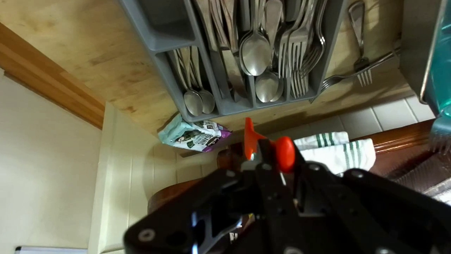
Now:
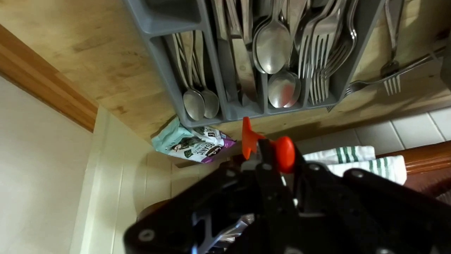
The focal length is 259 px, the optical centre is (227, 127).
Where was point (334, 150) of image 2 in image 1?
[314, 136]
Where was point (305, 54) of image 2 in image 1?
[283, 58]
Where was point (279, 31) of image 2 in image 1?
[259, 42]
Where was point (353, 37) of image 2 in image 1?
[322, 43]
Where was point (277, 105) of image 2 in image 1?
[264, 100]
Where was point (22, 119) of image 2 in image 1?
[31, 117]
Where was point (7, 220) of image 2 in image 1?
[26, 212]
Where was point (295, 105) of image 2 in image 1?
[279, 99]
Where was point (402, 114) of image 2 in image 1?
[379, 101]
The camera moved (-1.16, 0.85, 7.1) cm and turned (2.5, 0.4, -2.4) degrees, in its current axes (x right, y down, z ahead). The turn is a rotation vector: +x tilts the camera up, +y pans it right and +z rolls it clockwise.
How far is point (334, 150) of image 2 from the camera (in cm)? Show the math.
In image 1: (314, 136)
Lens distortion: small
With the camera's turn undone = (314, 136) rotated by (-2.5, -0.4, 2.4) degrees = (312, 151)
Shift in x = 312 - 334 = -22 px
Pixels from centre = 312 - 227 = 85 px
Depth = (focal length × move right - pixels from centre × move ahead) / shift = (259 × (-1.16) - 85 × 7.1) / (-22) = (-300.44 - 603.5) / (-22) = -903.94 / (-22) = 41.1 cm
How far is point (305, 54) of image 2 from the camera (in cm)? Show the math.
In image 1: (283, 58)
Lens distortion: small
With the camera's turn undone = (283, 58) rotated by (-2.5, -0.4, 2.4) degrees = (283, 72)
Shift in x = 283 - 305 = -22 px
Pixels from centre = 283 - 227 = 56 px
Depth = (focal length × move right - pixels from centre × move ahead) / shift = (259 × (-1.16) - 56 × 7.1) / (-22) = (-300.44 - 397.6) / (-22) = -698.04 / (-22) = 31.7 cm
